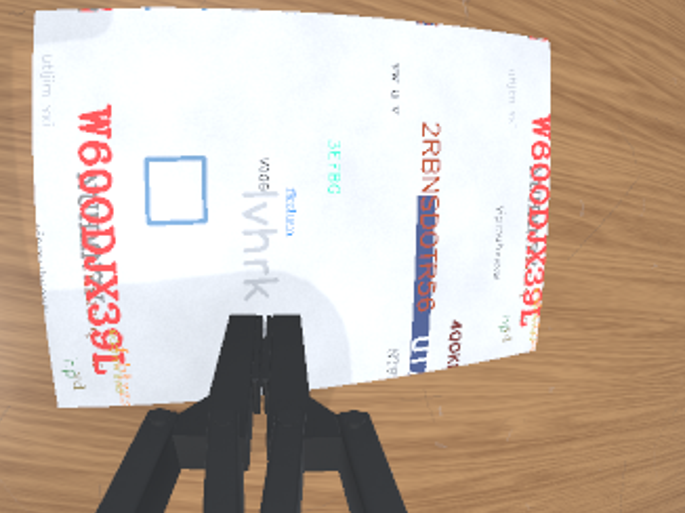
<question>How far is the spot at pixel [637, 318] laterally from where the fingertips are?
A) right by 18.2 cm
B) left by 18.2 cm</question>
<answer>A</answer>
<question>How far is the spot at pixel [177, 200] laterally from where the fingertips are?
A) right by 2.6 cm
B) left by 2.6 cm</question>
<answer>B</answer>
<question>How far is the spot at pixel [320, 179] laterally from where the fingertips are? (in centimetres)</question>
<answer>right by 1.7 cm</answer>
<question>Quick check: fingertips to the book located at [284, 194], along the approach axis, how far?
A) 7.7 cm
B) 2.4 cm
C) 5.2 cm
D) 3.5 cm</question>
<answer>B</answer>
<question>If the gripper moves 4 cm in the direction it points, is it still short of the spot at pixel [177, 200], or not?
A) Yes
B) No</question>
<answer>B</answer>
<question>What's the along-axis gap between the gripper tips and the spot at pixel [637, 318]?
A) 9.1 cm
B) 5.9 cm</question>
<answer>B</answer>
